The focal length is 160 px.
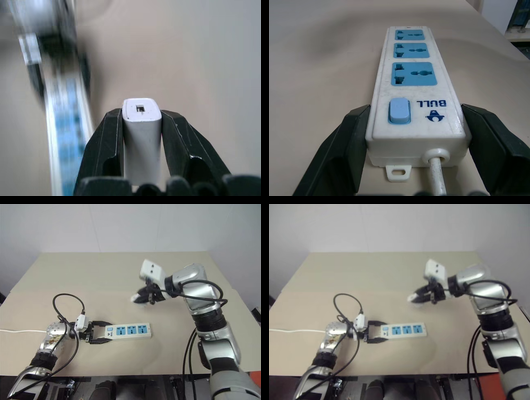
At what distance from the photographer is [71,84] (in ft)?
0.769

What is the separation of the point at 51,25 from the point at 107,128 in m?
0.179

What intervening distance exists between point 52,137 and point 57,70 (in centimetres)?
9.9

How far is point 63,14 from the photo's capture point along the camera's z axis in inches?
7.69

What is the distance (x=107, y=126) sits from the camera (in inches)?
2.84

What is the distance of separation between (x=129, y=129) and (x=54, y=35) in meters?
0.185

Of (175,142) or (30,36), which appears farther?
(30,36)

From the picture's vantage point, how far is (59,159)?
19.0cm

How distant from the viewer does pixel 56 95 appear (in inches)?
8.85

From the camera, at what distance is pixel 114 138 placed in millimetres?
65

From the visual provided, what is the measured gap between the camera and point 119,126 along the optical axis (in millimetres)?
72

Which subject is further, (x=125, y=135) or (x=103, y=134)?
(x=125, y=135)

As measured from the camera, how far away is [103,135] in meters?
0.067

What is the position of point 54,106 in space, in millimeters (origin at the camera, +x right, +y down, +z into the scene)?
(-104, 12, 218)

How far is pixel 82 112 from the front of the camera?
221mm

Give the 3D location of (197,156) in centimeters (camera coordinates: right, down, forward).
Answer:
(2.5, 2.2, 6.1)

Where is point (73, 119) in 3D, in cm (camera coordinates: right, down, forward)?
(-7.6, 2.9, 21.4)

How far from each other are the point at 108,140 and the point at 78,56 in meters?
0.220

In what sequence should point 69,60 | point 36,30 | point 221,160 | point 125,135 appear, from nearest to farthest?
point 221,160 → point 125,135 → point 36,30 → point 69,60

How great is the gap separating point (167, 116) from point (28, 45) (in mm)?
200

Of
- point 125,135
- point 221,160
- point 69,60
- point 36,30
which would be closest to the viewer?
point 221,160

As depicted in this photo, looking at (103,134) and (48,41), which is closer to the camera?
(103,134)

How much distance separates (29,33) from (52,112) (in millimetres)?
101
